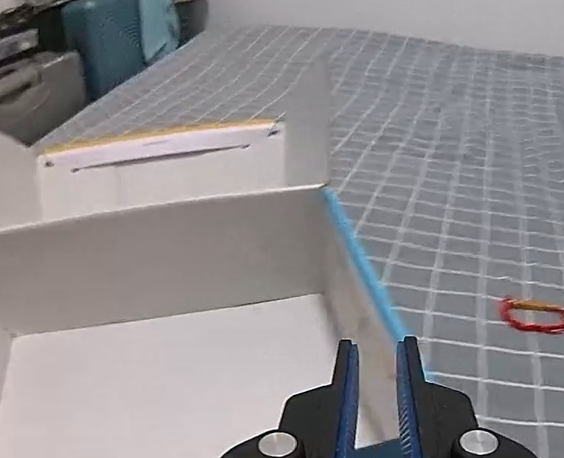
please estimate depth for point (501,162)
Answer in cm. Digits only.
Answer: 71.4
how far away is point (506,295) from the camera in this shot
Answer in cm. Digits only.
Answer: 42.8
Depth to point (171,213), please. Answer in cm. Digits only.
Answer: 37.5
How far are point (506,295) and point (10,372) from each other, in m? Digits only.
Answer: 0.496
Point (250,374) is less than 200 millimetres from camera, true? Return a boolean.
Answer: False
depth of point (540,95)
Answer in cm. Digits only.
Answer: 93.9
